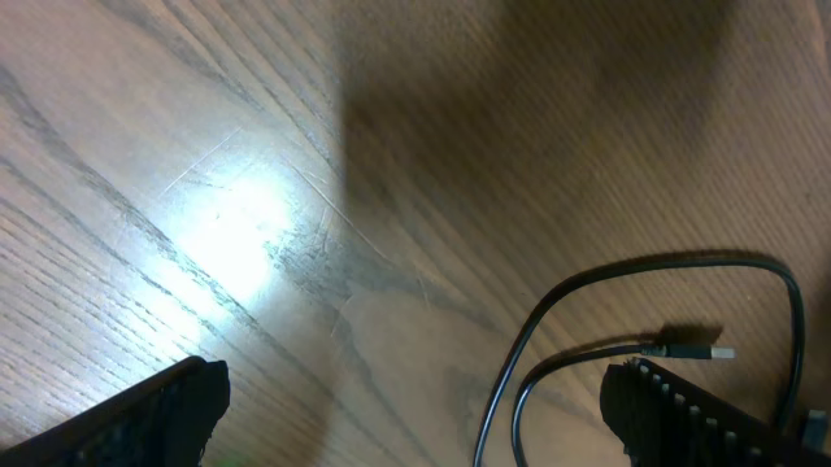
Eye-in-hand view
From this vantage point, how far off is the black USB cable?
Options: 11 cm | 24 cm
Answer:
24 cm
